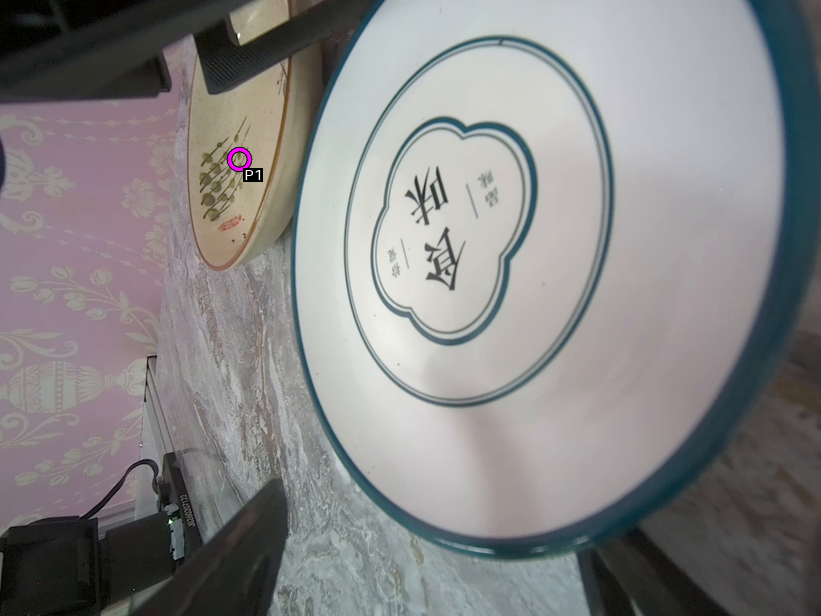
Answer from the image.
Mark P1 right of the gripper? nope
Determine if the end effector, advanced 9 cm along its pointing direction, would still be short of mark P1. yep
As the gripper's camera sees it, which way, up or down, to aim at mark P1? That's a move up.
